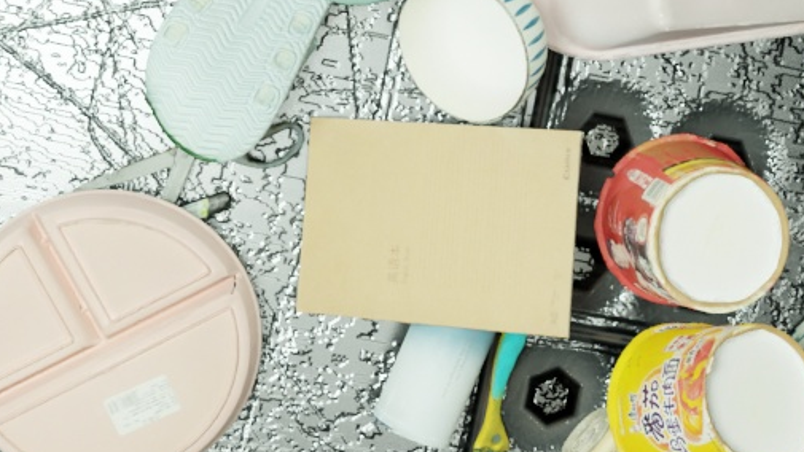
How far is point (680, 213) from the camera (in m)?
1.060
